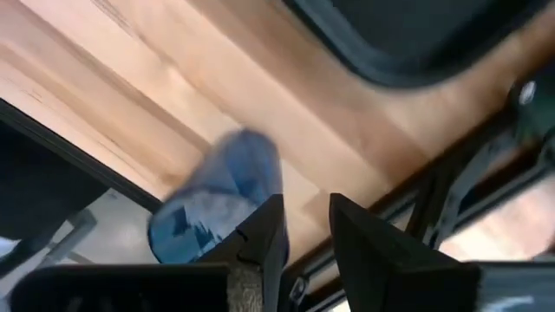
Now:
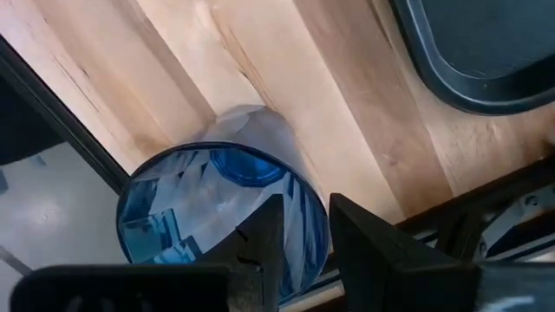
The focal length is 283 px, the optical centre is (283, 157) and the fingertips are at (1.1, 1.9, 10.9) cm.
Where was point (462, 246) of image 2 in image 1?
[434, 203]
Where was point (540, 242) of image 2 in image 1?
[509, 186]
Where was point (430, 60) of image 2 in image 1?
[351, 50]
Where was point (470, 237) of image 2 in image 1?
[441, 194]
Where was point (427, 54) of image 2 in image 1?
[345, 46]
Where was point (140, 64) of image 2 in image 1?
[147, 124]
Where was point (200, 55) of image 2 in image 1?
[186, 107]
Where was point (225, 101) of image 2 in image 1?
[213, 134]
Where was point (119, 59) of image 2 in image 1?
[131, 125]
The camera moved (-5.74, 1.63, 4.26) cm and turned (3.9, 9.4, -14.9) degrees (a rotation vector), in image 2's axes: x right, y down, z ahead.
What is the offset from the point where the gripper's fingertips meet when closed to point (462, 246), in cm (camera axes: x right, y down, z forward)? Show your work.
In image 1: (434, 203)
Lens distortion: small
Corrected for the turn = (434, 203) rotated by (-3.9, -9.4, 14.9) degrees = (363, 249)
Shift in x = 363 - 462 = -99 px
Pixels from centre = 363 - 283 = 80 px
Depth = (focal length · move right - pixels from centre · move ahead) / shift = (283 · (-5.74) - 80 · 4.26) / (-99) = (-1624.42 - 340.8) / (-99) = -1965.22 / (-99) = 19.9 cm
Right of the camera ≈ 12.8 cm
Down from the camera ≈ 6.3 cm
From the fingertips = (right, down, depth) - fingertips = (12.8, 6.3, 19.9) - (1.1, 1.9, 10.9) = (11.7, 4.4, 9.0) cm
Between the fingers? no
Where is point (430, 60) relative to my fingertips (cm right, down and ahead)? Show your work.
In image 1: (351, 50)
Lens distortion: small
Corrected for the turn = (351, 50) rotated by (-3.9, -9.4, 14.9) degrees = (324, 88)
Shift in x = 324 - 430 = -106 px
Pixels from centre = 324 - 283 = 41 px
Depth = (focal length · move right - pixels from centre · move ahead) / shift = (283 · (-5.74) - 41 · 4.26) / (-106) = (-1624.42 - 174.66) / (-106) = -1799.08 / (-106) = 17.0 cm
Right of the camera = (x - centre x) · depth / focal length = (430 - 283) · 17.0 / 283 = 8.8 cm
Down from the camera = (y - centre y) · depth / focal length = (60 - 157) · 17.0 / 283 = -5.8 cm
From the fingertips = (right, down, depth) - fingertips = (8.8, -5.8, 17.0) - (1.1, 1.9, 10.9) = (7.7, -7.7, 6.1) cm
Between the fingers? no
